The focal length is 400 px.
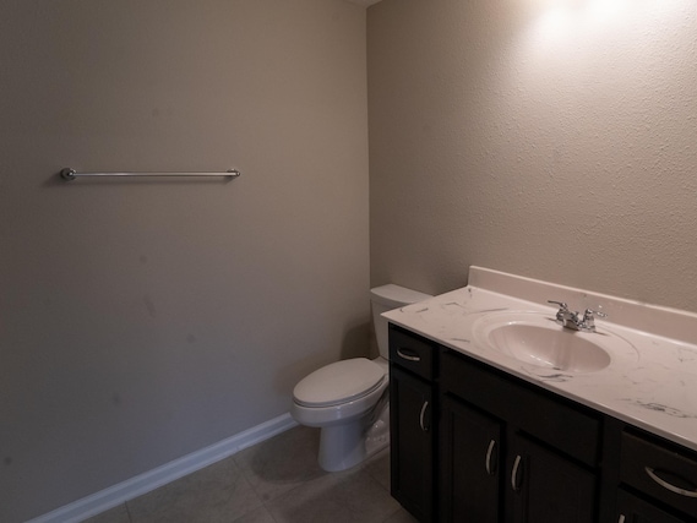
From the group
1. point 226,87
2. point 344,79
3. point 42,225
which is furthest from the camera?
point 344,79

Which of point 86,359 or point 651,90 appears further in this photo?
point 86,359

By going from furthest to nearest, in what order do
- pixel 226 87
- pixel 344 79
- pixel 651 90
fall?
pixel 344 79
pixel 226 87
pixel 651 90

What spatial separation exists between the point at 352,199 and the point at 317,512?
1.56 meters

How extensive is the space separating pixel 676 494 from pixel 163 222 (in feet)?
6.06

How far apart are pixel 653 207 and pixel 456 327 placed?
723 millimetres

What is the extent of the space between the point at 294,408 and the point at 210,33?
1676mm

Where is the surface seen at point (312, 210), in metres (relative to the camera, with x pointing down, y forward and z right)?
(-0.28, 2.18, -0.19)

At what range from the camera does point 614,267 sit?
1.39 meters

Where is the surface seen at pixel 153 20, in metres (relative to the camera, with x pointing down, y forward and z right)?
(-0.96, 1.59, -0.78)

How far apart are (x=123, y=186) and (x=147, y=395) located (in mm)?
915

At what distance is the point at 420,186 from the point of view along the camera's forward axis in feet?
6.68

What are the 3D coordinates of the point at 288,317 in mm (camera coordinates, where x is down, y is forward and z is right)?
(307, 2181, -328)

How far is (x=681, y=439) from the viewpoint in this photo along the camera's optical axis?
2.73ft

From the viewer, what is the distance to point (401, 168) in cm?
214

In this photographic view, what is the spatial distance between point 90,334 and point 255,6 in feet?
5.25

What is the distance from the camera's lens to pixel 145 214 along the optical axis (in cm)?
168

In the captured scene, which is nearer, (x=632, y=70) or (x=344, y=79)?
(x=632, y=70)

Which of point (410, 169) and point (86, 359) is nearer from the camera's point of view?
point (86, 359)

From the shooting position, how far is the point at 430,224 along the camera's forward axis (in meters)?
2.02

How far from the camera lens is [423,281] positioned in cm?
212

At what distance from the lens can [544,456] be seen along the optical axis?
1.08 m

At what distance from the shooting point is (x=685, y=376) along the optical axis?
1073 mm
